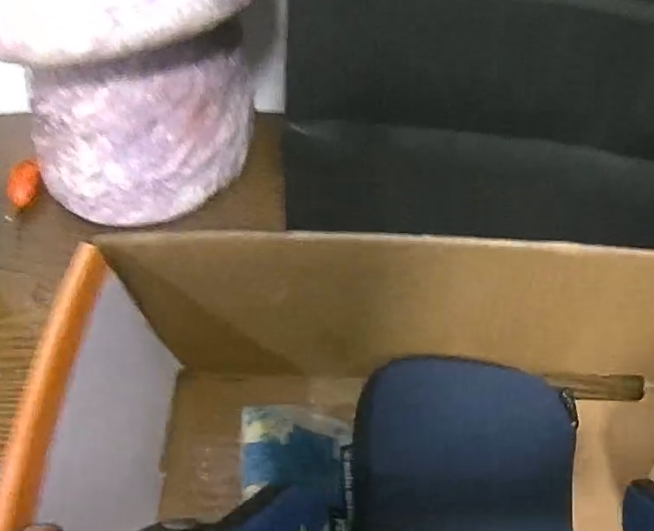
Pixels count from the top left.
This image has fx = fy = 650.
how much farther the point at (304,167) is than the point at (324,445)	2.2 in
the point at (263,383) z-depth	9.0 in
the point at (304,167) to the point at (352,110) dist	1.2 in
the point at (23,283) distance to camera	10.5 in
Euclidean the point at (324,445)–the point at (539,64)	5.5 in
